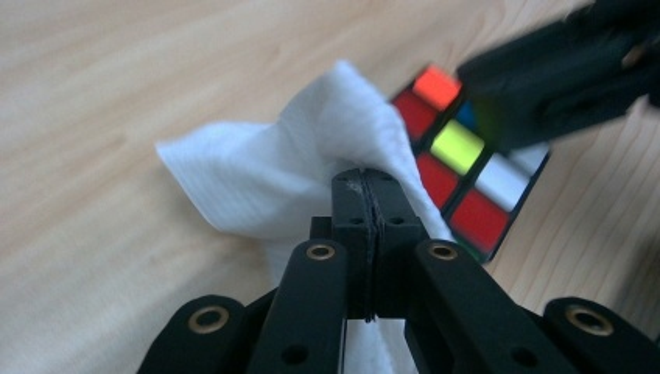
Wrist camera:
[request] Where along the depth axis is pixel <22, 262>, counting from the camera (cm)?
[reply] Somewhere near 12.4 cm.
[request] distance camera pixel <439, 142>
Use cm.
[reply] Its depth is about 11.4 cm.
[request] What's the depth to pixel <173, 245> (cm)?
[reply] That's 13.6 cm.
